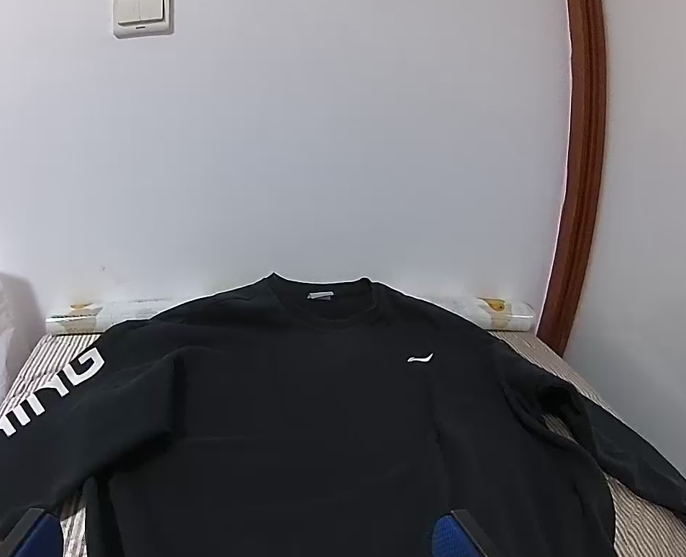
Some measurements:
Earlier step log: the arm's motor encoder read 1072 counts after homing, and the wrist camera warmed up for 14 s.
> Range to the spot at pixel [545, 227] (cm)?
81.8 centimeters
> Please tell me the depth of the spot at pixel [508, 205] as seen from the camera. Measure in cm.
78.3 centimeters
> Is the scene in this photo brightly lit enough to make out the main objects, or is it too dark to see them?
Bright enough to see
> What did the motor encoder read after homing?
The motor encoder read 1072 counts after homing.
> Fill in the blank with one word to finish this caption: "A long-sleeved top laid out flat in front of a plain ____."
Wall
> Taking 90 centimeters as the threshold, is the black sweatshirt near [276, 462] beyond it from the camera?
No
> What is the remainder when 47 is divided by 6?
The remainder is 5, because 6 times 7 is 42 and 47 minus 42 is 5.
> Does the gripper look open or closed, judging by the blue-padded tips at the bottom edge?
Open, tips wide apart
